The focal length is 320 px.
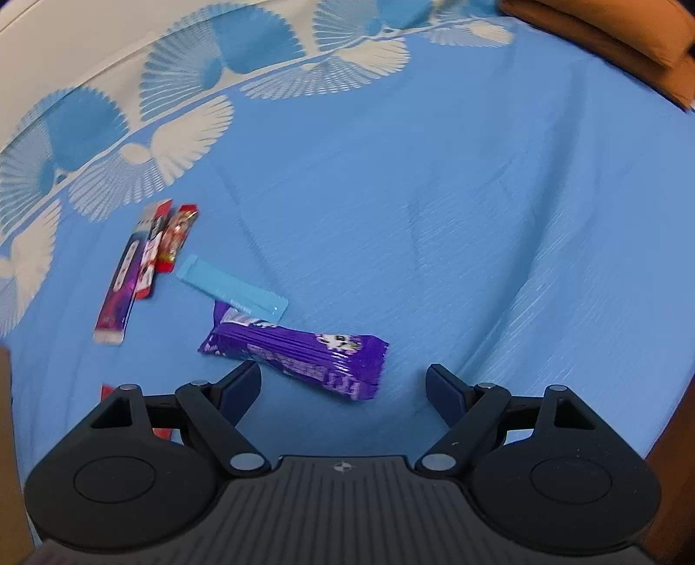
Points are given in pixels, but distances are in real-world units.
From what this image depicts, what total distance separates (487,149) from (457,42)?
0.342 meters

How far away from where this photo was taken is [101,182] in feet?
1.100

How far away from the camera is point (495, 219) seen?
0.674ft

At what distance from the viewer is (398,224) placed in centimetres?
22.0

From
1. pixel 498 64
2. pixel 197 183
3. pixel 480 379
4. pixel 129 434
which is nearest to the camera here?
pixel 129 434

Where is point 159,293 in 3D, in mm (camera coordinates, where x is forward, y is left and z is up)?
(229, 146, -1)

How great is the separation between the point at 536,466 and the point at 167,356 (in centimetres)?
21.9

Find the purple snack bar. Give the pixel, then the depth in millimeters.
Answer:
(296, 352), 151 millimeters

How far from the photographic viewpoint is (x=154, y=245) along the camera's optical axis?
0.250 metres

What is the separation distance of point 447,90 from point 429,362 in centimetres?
32.2

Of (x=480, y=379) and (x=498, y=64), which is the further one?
(x=498, y=64)

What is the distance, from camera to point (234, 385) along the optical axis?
0.106 metres

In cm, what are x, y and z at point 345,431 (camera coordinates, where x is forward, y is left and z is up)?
(15.5, -0.1, -7.1)

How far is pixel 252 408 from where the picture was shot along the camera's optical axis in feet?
0.560

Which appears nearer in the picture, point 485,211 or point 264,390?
point 264,390

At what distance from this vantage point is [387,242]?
213 mm

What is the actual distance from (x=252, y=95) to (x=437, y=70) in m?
0.257

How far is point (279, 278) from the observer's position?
21.4 cm
